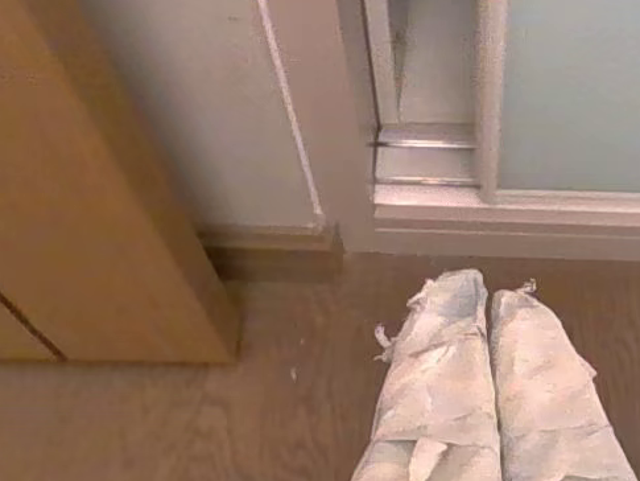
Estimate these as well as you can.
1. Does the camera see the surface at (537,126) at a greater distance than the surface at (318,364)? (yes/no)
no
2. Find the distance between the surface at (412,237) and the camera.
781 mm
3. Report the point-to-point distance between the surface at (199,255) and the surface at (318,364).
167 mm
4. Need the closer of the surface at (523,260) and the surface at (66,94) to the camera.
the surface at (66,94)
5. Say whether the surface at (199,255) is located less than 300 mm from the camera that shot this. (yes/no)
no
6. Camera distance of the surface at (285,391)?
743 mm
